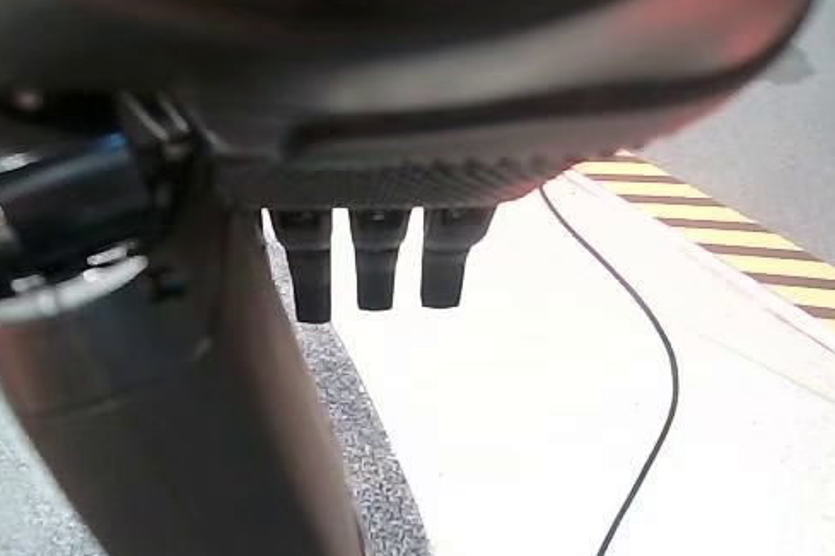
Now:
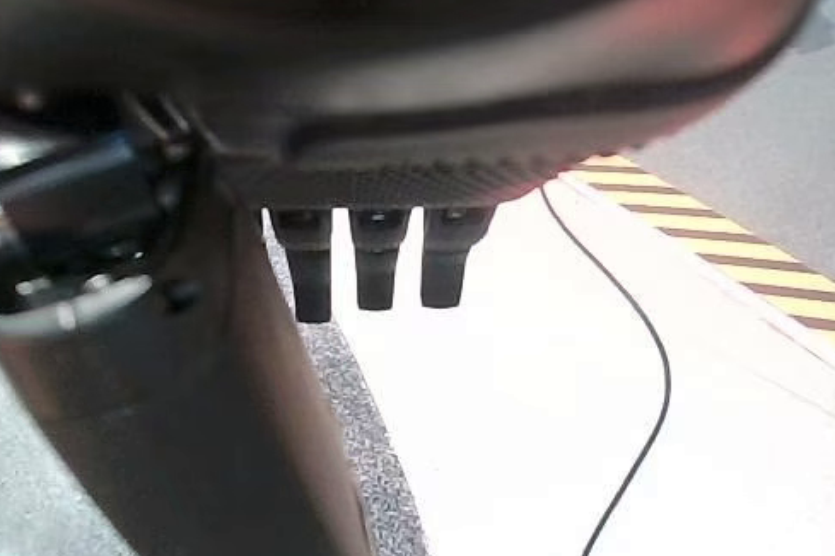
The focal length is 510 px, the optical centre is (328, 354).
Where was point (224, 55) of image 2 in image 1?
on the gripper
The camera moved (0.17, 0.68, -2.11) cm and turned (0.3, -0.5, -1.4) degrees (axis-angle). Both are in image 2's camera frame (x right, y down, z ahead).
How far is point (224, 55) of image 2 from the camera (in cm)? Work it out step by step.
In image 1: it moves with the camera, so can't triangulate
Estimated depth: about 4.6 cm
